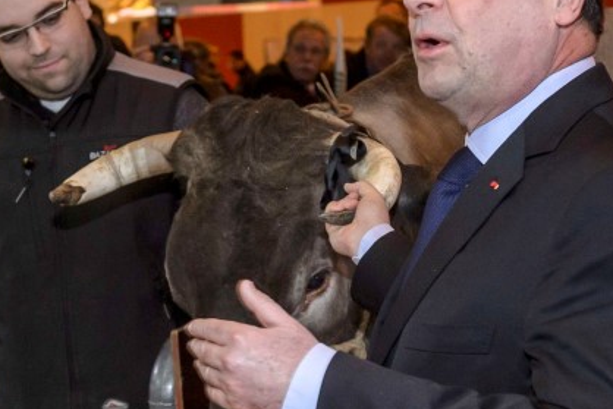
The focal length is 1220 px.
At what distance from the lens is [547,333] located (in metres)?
1.63

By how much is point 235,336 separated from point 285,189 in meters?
1.41

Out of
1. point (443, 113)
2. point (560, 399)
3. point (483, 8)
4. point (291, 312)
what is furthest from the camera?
point (443, 113)

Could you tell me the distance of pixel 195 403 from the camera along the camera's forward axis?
2762mm

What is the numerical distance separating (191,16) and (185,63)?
46.8 ft

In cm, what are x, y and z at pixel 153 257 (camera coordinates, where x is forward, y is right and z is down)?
(337, -43, 15)

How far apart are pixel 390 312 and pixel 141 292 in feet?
5.06

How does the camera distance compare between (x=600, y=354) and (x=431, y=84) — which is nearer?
(x=600, y=354)

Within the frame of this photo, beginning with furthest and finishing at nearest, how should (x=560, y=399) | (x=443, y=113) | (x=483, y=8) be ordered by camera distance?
(x=443, y=113)
(x=483, y=8)
(x=560, y=399)

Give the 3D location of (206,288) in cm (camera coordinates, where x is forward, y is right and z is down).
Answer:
(304, -25, 21)

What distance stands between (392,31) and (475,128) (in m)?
5.19

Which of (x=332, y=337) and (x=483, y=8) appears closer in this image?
(x=483, y=8)

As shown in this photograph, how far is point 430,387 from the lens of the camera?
1.64 meters

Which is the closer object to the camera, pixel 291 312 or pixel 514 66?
pixel 514 66

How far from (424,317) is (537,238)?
0.65ft

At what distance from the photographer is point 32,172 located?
10.8ft

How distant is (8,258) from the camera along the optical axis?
3.31m

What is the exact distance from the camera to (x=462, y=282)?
174 centimetres

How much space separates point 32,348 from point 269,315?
170 cm

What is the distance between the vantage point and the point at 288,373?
168 cm

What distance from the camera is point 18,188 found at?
3307 mm

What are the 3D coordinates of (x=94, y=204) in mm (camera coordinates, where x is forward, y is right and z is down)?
(3303, -580, 0)

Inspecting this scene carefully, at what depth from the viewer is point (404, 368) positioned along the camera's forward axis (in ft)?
5.83
